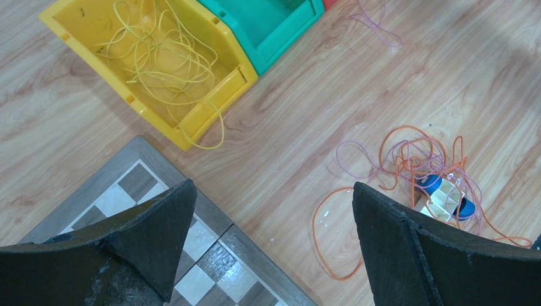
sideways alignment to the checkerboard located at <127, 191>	15.5 cm to the left.
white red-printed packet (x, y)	Can't see any white red-printed packet.
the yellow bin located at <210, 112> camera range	30.0 cm.
